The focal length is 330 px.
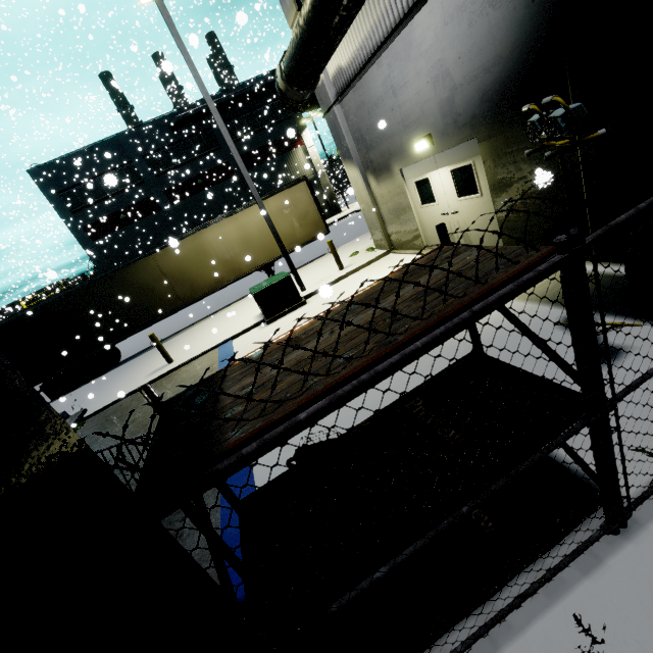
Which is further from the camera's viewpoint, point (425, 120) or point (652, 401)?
point (425, 120)

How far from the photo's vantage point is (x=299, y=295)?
1080 cm

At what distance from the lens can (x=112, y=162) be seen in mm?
29891

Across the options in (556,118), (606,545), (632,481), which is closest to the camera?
(606,545)

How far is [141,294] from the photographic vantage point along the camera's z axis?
46.6 ft

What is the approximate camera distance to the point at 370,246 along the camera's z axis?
45.1ft

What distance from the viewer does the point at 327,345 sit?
194 cm

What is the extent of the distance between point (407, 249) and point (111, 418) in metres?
10.4

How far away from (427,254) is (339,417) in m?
2.93

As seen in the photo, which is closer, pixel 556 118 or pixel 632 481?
pixel 632 481

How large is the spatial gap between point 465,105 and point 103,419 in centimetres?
1183

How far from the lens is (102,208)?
30453 millimetres

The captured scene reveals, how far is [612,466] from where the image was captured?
2.08 m

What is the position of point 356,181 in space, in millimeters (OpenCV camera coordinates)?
(1052, -5079, 11406)

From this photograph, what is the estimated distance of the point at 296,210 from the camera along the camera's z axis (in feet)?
50.5

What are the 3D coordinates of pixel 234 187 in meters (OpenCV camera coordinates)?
(-9.47, -14.28, 33.47)

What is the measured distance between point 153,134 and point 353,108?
26950mm

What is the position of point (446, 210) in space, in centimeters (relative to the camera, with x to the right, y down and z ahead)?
(313, -302, 852)

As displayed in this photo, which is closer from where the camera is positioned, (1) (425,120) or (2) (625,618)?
(2) (625,618)

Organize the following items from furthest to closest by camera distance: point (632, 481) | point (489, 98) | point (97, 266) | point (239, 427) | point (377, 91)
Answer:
point (97, 266), point (377, 91), point (489, 98), point (632, 481), point (239, 427)

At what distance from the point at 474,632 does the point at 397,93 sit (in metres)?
9.51

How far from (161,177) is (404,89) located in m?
30.9

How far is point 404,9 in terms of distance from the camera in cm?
649
